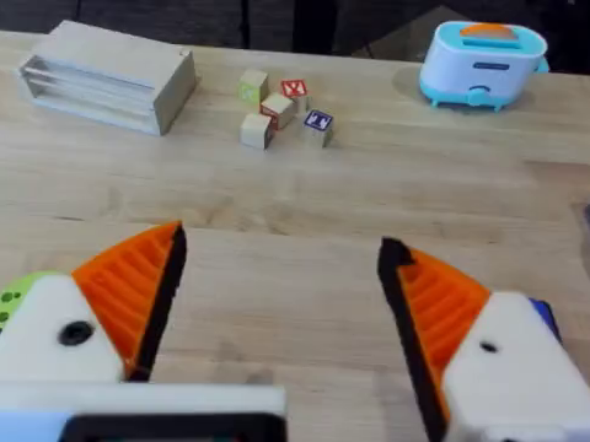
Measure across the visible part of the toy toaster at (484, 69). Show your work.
True size ≈ 9.7 cm
Endpoints: (482, 105), (487, 24)
Size in pixels = √((487 - 482)² + (105 - 24)²) = 81 px
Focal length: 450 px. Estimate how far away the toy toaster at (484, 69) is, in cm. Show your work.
Distance = focal length · true size / size in pixels = 450 · 9.7 / 81 = 53.9 cm
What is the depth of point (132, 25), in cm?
217.9
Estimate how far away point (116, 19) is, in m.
2.20
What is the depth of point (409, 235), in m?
0.49
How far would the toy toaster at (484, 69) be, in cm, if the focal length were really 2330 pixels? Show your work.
Distance = focal length · true size / size in pixels = 2330 · 9.7 / 81 = 279.0 cm
